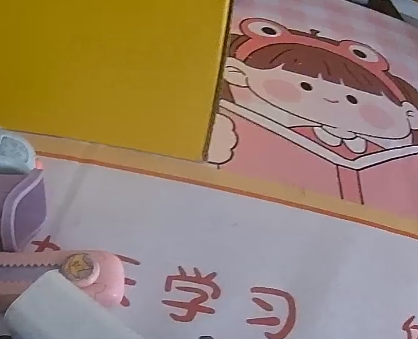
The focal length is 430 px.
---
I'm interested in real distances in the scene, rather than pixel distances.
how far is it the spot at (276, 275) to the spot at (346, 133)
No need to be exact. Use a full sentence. The spot at (276, 275) and the spot at (346, 133) sit about 0.13 m from each other.
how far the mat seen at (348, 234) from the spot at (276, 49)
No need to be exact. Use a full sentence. The distance separating the mat seen at (348, 234) and the spot at (276, 49) is roughly 0.18 m.
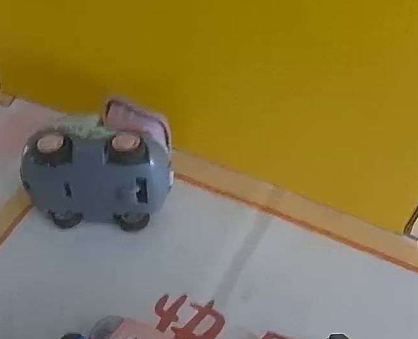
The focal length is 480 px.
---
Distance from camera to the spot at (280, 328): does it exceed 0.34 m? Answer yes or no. No.
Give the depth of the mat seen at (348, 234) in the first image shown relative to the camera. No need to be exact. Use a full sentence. The camera sees the mat seen at (348, 234) in the first image shown at a depth of 0.22 m.
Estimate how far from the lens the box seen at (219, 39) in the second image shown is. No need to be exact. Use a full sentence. The box seen at (219, 39) in the second image shown is at a depth of 0.18 m.
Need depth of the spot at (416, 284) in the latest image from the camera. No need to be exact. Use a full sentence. The image puts the spot at (416, 284) in the latest image at a depth of 0.19 m.
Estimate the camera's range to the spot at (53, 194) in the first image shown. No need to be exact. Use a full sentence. The spot at (53, 194) in the first image shown lies at roughly 0.21 m from the camera.
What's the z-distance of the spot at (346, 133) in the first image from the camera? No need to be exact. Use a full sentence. The spot at (346, 133) in the first image is at a depth of 0.28 m.
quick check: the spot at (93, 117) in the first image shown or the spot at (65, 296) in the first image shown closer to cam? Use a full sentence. When the spot at (93, 117) in the first image shown and the spot at (65, 296) in the first image shown are compared by distance to the camera, the closer is the spot at (65, 296) in the first image shown.
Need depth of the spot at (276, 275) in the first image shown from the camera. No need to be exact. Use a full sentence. Relative to the camera, the spot at (276, 275) in the first image shown sits at a depth of 0.20 m.
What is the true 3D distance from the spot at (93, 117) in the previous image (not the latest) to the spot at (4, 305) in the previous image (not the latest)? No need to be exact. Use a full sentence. A string stretched from the spot at (93, 117) in the previous image (not the latest) to the spot at (4, 305) in the previous image (not the latest) would measure 0.11 m.
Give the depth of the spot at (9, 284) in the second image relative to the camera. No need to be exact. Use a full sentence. The image puts the spot at (9, 284) in the second image at a depth of 0.18 m.
